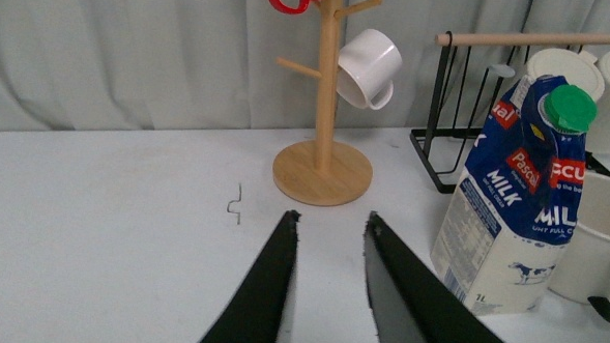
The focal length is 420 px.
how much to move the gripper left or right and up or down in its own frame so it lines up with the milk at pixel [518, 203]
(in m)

0.162 metres right; 0.129 metres down

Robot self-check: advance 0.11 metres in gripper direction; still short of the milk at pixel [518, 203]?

Yes

